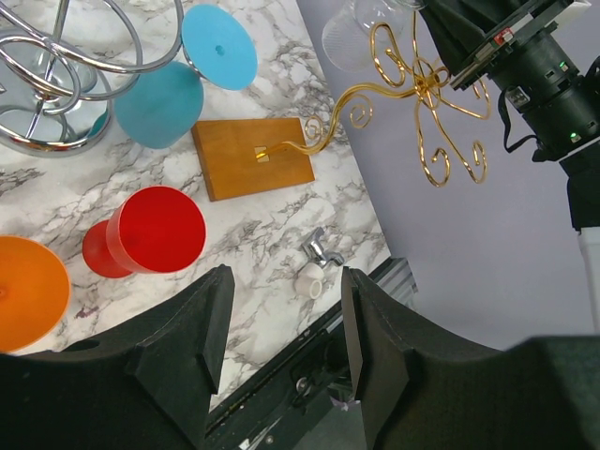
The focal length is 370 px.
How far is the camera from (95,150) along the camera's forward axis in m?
0.464

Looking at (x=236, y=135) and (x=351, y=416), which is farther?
(x=351, y=416)

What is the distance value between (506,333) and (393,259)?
27.9cm

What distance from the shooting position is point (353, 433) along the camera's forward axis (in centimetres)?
69.5

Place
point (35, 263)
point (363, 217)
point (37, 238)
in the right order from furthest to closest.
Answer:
point (363, 217) → point (37, 238) → point (35, 263)

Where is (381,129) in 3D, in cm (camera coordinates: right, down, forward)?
(16.4, -21.0, 77.1)

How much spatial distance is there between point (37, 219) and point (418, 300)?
77.2cm

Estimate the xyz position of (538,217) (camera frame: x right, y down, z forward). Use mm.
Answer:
(411, -20, 636)

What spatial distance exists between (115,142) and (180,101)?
16.3 centimetres

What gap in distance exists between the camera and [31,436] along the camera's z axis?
0.149 ft

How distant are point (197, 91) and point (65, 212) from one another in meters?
0.219

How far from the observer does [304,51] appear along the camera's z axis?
2.430ft

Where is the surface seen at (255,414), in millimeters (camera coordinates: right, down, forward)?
(-74, 288, 568)

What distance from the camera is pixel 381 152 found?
31.21 inches

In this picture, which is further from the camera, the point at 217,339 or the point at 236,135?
the point at 236,135

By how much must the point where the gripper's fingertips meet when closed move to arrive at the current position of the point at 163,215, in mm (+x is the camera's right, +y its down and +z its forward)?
(-138, -34, 232)

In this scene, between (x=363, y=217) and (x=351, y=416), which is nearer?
(x=351, y=416)

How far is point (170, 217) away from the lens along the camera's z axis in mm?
382

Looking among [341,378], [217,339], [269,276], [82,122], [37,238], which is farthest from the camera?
[341,378]

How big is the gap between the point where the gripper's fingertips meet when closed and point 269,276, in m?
0.475

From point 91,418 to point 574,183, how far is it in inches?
16.07

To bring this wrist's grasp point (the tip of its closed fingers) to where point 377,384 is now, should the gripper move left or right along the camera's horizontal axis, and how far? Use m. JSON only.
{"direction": "right", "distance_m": 0.025}

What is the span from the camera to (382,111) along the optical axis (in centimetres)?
75.3

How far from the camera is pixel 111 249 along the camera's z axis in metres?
0.349

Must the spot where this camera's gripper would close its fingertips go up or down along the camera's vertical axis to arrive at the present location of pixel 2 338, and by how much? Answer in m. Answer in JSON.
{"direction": "down", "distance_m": 0.066}

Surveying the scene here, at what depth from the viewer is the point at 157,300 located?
491 mm

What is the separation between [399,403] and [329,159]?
70.3cm
